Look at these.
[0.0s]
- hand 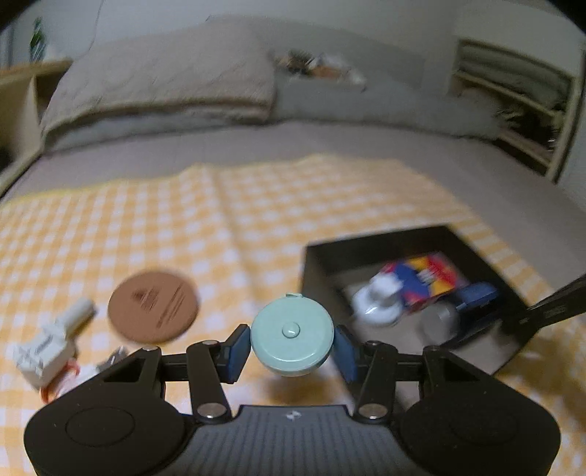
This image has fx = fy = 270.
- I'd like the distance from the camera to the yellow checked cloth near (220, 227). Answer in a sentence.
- Its depth is about 34.7 cm.
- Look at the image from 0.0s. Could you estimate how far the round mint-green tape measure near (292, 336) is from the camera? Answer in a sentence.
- It's about 13.2 cm away.
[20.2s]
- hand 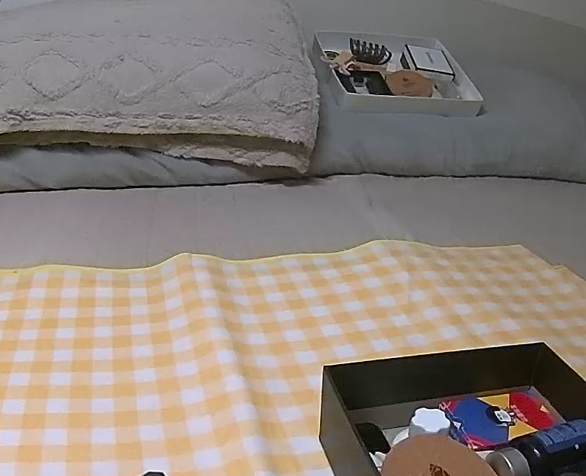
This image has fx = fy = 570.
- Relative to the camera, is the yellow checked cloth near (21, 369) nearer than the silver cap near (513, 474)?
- No
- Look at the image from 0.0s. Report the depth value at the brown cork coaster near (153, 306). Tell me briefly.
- About 24.3 cm.
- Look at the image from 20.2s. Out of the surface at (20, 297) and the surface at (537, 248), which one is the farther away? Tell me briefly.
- The surface at (537, 248), I'd say.
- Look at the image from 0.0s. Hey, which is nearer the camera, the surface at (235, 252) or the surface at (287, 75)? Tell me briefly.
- Closer: the surface at (235, 252)
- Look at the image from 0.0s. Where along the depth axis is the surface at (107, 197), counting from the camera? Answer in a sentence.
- Its depth is about 37.9 cm.
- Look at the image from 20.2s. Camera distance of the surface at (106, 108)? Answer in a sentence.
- Its depth is about 90.5 cm.
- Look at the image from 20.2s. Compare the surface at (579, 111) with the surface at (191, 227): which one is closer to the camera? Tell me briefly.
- the surface at (191, 227)
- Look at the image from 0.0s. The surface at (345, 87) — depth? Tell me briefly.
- About 82.8 cm.
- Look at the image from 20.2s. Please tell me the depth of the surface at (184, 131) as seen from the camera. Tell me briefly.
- Around 95.3 cm.
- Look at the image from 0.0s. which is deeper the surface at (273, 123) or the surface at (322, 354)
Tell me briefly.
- Probably the surface at (273, 123).
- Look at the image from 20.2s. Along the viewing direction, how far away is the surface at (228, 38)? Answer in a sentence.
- It's 97.9 cm away.
